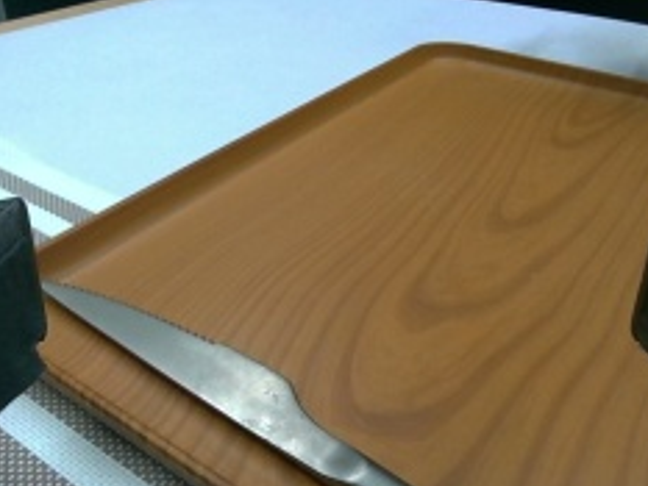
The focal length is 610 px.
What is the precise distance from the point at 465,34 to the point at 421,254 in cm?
34.9

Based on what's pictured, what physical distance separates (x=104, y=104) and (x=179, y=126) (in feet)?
0.189

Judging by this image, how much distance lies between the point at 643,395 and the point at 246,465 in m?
0.120

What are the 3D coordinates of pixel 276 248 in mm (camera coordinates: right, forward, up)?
(-19, 233, -2)

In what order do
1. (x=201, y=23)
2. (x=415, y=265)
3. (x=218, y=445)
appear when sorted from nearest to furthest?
(x=218, y=445)
(x=415, y=265)
(x=201, y=23)

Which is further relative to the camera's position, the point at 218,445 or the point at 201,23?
the point at 201,23

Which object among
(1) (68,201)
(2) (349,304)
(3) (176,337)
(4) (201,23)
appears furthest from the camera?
(4) (201,23)

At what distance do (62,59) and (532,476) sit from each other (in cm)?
39.6

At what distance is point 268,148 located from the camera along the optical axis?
0.982 ft

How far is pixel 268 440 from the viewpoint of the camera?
158mm

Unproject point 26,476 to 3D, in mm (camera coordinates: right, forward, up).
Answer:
(-75, 148, -59)

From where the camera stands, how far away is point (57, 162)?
286 mm

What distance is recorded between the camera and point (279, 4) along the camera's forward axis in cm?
57.8

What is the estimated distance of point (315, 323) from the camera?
0.199 m

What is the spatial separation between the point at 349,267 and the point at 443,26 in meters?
0.388

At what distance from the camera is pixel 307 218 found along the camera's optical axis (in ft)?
0.831

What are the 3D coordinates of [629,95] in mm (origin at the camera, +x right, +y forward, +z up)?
(198, 400, 96)

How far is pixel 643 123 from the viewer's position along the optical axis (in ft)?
1.195

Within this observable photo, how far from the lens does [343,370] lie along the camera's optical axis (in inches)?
7.22

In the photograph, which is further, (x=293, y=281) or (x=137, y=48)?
(x=137, y=48)

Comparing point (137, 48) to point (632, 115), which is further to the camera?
point (137, 48)

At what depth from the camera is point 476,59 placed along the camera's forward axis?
1.439ft

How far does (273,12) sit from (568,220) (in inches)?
14.97
